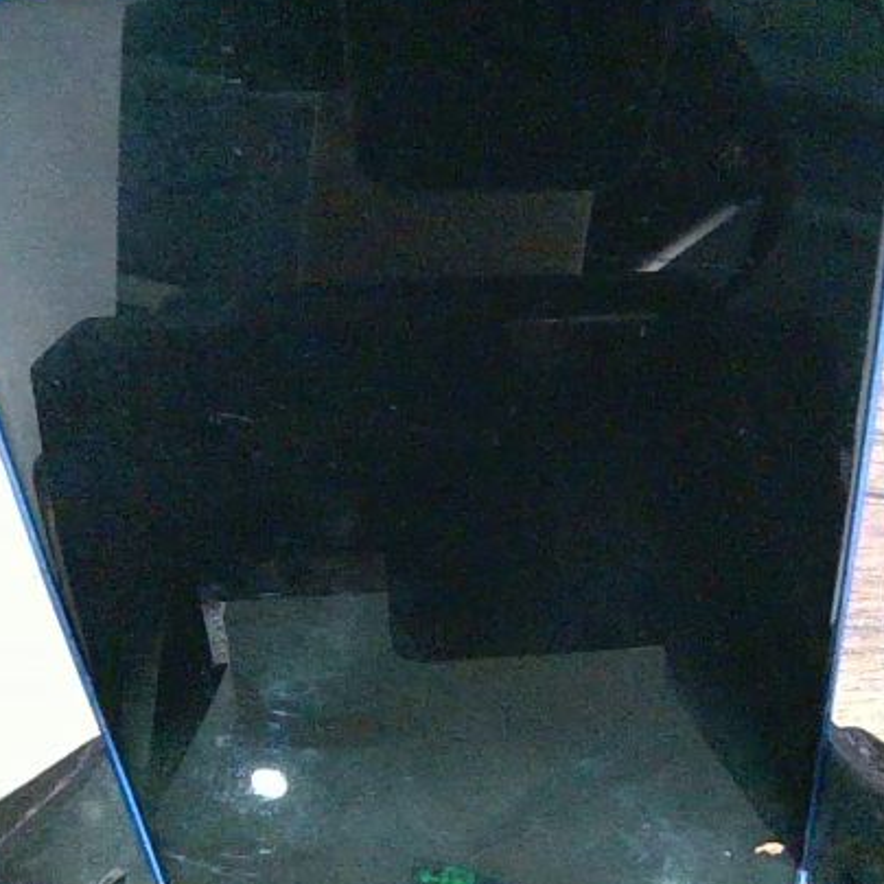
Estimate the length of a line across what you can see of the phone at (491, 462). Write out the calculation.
Physical size ≈ 6.9 cm
Endpoints: (7, 462), (865, 462)
Apparent size = 865 − 7 = 858 px
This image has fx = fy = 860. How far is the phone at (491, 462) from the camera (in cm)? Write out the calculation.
Depth = focal length × physical size / apparent size = 860 × 6.9 / 858 = 6.9 cm
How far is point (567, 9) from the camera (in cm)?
5.5
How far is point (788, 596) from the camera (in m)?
0.075
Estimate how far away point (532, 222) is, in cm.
6.1
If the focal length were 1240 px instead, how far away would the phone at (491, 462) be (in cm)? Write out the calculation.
Depth = focal length × physical size / apparent size = 1240 × 6.9 / 858 = 10.0 cm
